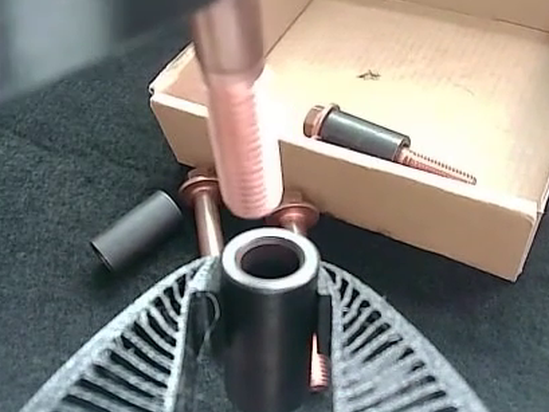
Can u tell how long the loose dark sleeve is
I need it in mm. roughly 38 millimeters
In this image, is the loose dark sleeve narrower than 40 millimeters? (Y/N) Y
